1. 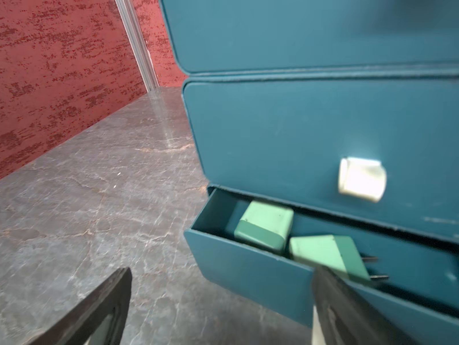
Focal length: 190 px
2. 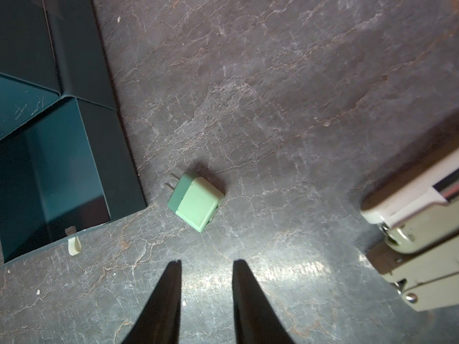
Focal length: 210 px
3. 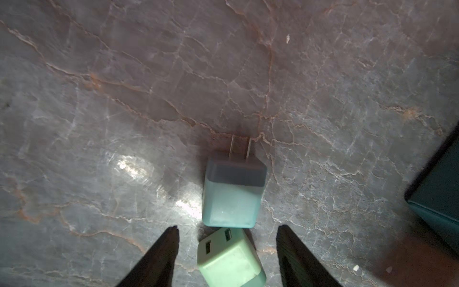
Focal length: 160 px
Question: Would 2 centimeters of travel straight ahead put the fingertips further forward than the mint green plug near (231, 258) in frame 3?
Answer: yes

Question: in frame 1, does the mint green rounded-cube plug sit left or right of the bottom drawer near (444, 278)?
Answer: left

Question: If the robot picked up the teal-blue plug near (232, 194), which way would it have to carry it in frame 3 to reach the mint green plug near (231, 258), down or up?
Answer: down

